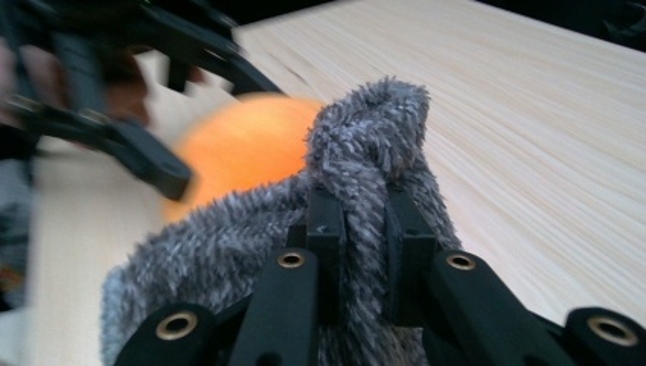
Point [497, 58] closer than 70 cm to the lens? Yes.
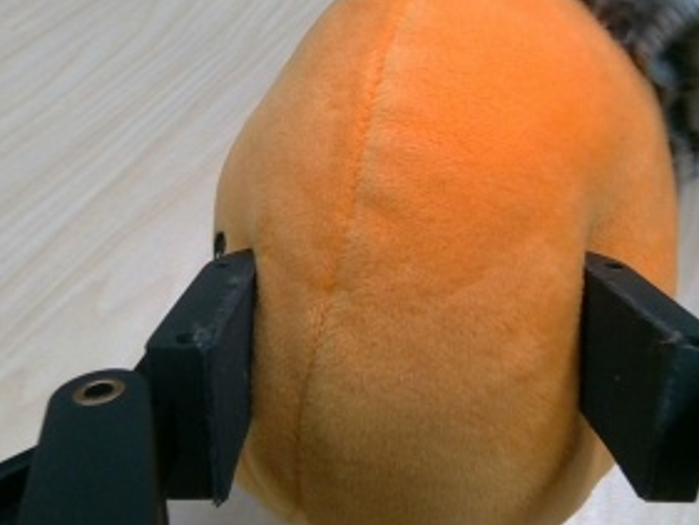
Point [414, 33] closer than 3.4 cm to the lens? No.
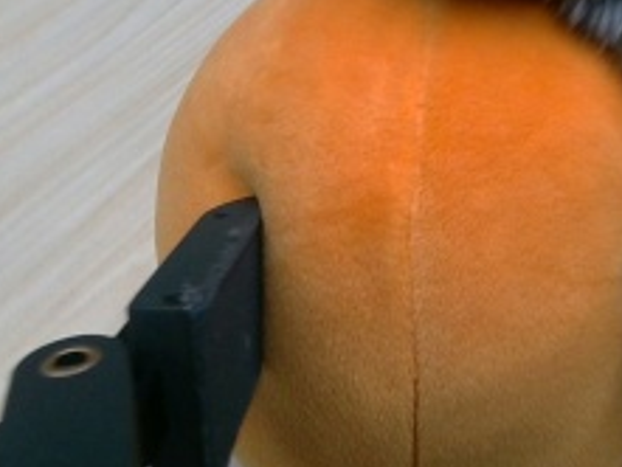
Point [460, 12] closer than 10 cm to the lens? Yes.
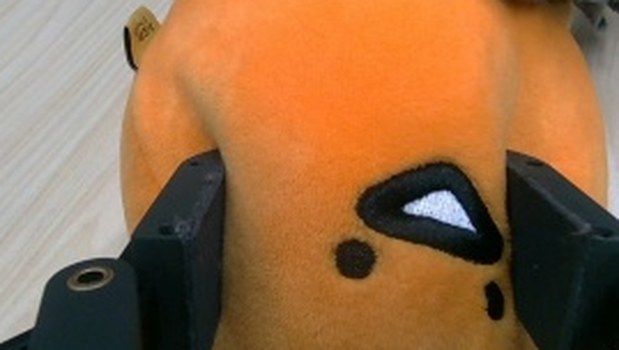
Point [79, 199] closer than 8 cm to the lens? No.
